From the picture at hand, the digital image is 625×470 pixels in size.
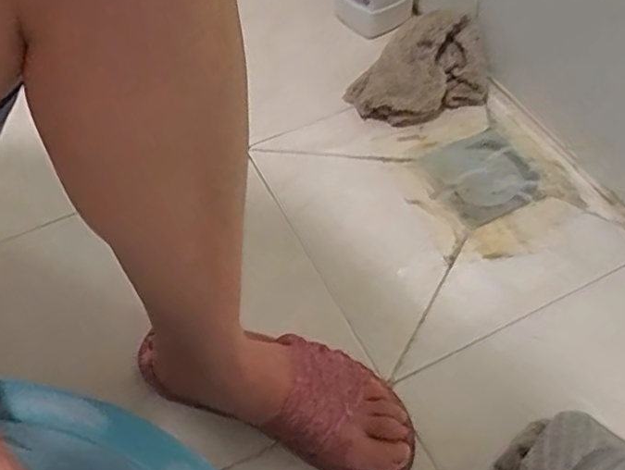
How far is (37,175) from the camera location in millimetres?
568

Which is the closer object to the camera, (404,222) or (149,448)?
(149,448)

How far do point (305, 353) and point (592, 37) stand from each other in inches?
11.94

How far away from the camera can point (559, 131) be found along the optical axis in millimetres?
585

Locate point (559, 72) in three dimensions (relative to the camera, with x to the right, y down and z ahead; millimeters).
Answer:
(208, -136, 514)

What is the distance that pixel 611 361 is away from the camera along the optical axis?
49.2cm

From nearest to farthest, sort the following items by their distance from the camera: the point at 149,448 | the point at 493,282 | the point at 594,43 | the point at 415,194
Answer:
the point at 149,448, the point at 594,43, the point at 493,282, the point at 415,194

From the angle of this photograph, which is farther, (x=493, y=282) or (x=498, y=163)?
(x=498, y=163)

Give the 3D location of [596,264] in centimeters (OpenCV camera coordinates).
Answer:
(25.5, 2.6, 55.1)

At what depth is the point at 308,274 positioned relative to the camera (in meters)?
0.57

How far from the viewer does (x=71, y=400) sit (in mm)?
291

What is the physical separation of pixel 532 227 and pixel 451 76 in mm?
192

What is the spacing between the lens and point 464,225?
58.3cm

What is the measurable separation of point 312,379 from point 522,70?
0.36 metres

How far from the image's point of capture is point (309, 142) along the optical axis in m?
0.66

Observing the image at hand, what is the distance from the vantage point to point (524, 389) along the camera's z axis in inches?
21.38

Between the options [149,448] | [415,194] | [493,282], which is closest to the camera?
[149,448]

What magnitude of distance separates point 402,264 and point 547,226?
0.463 feet

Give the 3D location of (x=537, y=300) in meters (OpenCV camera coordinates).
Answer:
(0.196, 0.057, 0.535)

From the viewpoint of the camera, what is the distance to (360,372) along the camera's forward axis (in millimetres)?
481

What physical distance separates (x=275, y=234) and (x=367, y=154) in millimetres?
139

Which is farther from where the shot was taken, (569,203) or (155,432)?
(569,203)

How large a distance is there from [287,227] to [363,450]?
0.23 m
